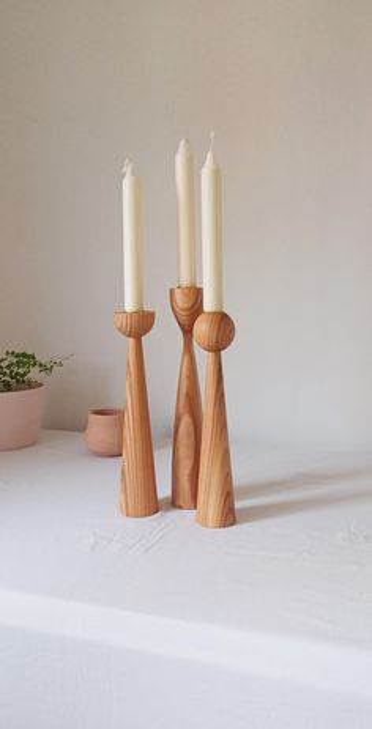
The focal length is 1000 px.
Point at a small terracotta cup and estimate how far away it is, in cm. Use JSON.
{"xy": [104, 432], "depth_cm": 130.1}
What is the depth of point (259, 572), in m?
0.94
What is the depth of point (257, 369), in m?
1.41
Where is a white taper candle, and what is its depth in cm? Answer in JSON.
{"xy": [212, 233], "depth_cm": 101.5}
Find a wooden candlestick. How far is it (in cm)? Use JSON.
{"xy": [186, 402], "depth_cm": 109.8}
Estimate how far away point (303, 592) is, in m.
0.90
